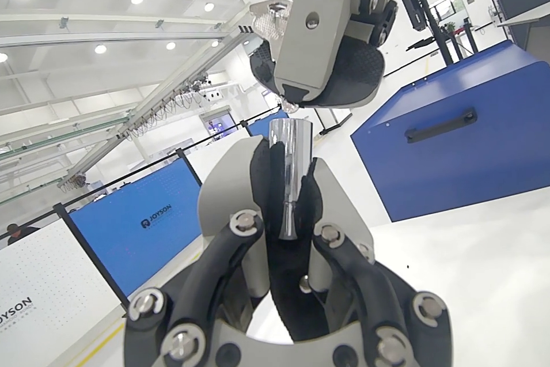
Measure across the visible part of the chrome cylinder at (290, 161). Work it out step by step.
Physical size ≈ 5.1 cm
Edge pixels: (290, 118), (290, 239)
Size in the image = 239 - 118 = 121 px
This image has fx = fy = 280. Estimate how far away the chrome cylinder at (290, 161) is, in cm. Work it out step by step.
Distance from the camera = focal length · physical size / size in the image = 280 · 5.1 / 121 = 11.8 cm
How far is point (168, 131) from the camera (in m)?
6.68
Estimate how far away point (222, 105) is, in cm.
704.9
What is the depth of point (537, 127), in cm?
49.2
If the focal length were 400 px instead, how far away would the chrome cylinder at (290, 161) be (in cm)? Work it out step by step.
Distance from the camera = focal length · physical size / size in the image = 400 · 5.1 / 121 = 16.9 cm
